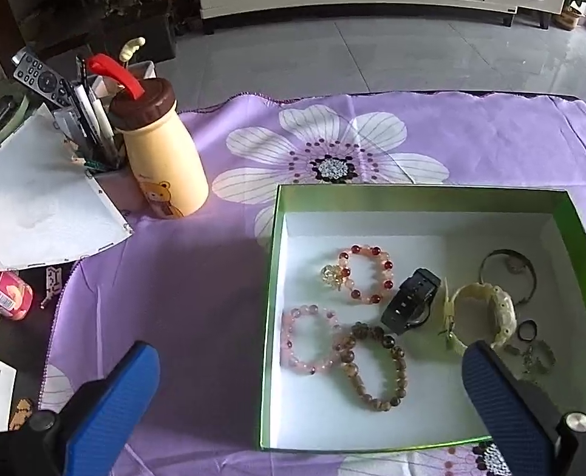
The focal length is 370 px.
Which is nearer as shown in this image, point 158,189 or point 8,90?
point 158,189

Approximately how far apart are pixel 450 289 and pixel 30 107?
535 millimetres

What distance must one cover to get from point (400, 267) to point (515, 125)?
310 millimetres

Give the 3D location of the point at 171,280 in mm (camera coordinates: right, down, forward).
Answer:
(-117, 41, 344)

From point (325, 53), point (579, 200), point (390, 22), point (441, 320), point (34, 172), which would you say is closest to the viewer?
point (441, 320)

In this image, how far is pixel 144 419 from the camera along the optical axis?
0.881ft

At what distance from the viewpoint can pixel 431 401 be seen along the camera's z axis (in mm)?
262

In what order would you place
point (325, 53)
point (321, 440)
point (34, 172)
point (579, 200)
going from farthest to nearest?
point (325, 53) → point (579, 200) → point (34, 172) → point (321, 440)

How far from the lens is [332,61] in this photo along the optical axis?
4.563ft

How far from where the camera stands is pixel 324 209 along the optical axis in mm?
327

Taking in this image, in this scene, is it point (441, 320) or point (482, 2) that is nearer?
point (441, 320)

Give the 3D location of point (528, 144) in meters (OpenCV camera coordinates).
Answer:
(0.321, -0.129, 0.427)

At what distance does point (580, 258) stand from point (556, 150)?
23.9 centimetres

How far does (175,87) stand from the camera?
4.478ft

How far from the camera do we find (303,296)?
325 millimetres

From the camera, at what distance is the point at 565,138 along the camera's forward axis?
0.43 metres

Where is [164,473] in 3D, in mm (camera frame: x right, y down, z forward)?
(-105, 188, 242)

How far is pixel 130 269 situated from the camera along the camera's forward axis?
35.3 centimetres

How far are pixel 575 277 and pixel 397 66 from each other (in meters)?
1.32

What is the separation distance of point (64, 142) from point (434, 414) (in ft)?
1.46

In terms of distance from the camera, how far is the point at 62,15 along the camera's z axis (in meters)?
2.34

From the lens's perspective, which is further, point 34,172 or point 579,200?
point 579,200

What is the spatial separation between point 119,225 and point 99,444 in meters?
0.31
